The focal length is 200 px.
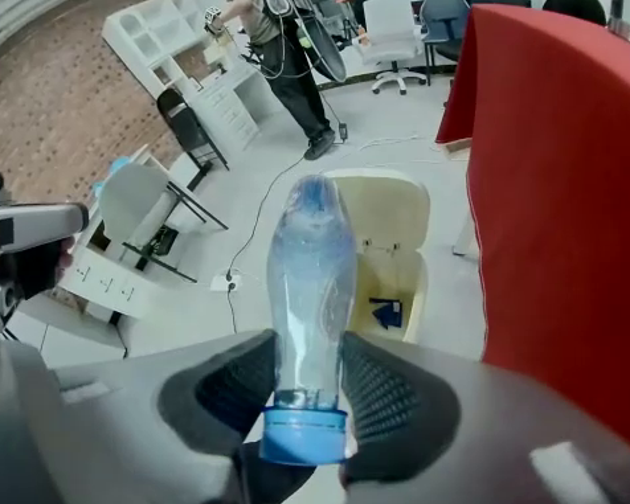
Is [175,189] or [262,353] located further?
[175,189]

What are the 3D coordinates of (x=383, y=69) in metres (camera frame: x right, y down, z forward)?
(0.754, -1.935, 1.591)

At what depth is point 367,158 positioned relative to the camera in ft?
3.77

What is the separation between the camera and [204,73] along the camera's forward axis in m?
1.62

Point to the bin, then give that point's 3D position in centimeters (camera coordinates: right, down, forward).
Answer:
[396,249], at (17.4, -0.4, 41.3)

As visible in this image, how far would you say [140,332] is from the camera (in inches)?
48.53

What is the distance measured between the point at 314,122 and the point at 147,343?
6.562ft

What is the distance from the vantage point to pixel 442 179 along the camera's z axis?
880 mm

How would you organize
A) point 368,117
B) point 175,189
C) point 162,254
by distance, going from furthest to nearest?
point 162,254 → point 368,117 → point 175,189

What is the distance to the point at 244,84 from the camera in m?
1.88

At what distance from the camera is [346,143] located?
130.1 centimetres

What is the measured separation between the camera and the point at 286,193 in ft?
4.21

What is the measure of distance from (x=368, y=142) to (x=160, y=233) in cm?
206.9

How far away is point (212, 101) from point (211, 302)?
1675mm

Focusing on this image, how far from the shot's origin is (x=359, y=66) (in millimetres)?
1641

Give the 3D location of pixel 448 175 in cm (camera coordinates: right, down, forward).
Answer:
(68.5, -38.1, 87.5)

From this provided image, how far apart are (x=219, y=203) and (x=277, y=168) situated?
0.60 meters

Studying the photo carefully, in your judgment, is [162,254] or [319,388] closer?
[319,388]
